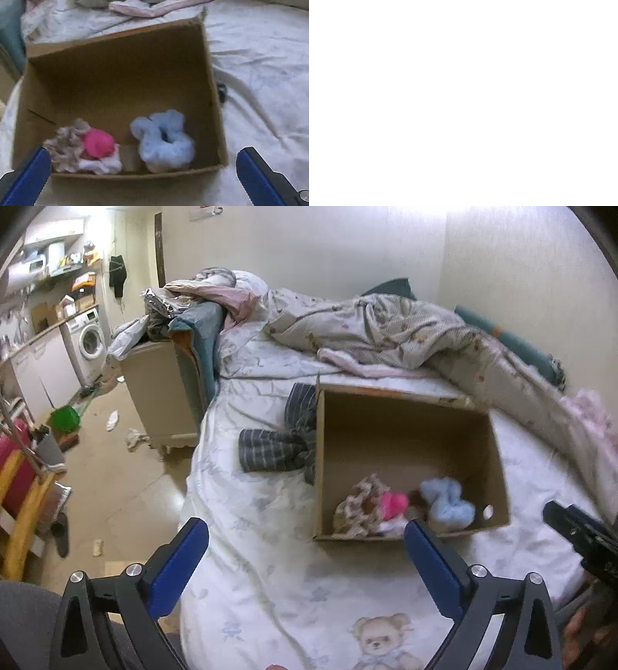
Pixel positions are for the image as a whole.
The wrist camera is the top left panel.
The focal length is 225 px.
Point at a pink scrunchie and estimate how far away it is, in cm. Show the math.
Position in the image: (98, 143)
Edges: (87, 132), (110, 156)
Size in the image = √((110 − 87)² + (156 − 132)²) = 33 px
Physical size ≈ 5.0 cm
Depth = focal length × physical size ÷ size in the image = 225 × 5.0 ÷ 33 = 34.1 cm
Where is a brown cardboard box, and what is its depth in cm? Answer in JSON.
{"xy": [118, 66], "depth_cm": 37.4}
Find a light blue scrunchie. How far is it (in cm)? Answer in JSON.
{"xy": [164, 141], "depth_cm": 29.6}
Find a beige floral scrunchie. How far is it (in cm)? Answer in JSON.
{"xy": [65, 147], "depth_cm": 31.6}
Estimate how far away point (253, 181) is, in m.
0.09
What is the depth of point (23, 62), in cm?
68.1
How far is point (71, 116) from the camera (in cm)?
39.0
